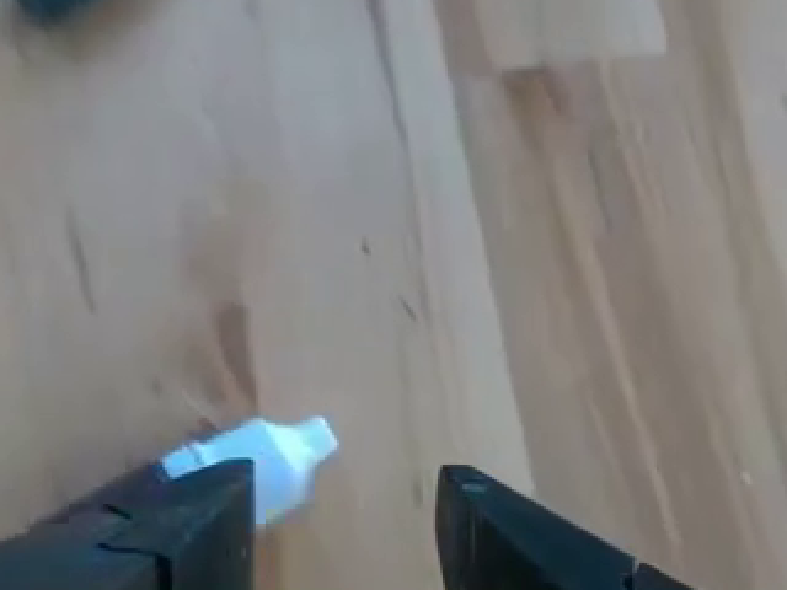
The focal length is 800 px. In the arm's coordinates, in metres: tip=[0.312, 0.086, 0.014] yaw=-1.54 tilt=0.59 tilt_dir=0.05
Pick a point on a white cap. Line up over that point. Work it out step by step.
White cap: at (284, 451)
Going straight down, the gripper lands at: (346, 504)
Offset right in the image ≈ -0.011 m
Offset up in the image ≈ 0.008 m
Image right, in the arm's axes = (cos(yaw), sin(yaw)) = (cos(-1.54), sin(-1.54)) = (0.031, -1.000)
Image up, in the arm's axes = (-sin(yaw), cos(yaw)) = (1.000, 0.031)
Move = offset right · image right + offset up · image up = -0.011 · (0.031, -1.000) + 0.008 · (1.000, 0.031) = (0.008, 0.011) m
Target = tip + move = (0.312, 0.086) + (0.008, 0.011) = (0.320, 0.097) m
Distance to move = √(0.008² + 0.011²) = 0.014 m
Lined up already (within 0.02 m)? 0.014 < 0.02, so yes
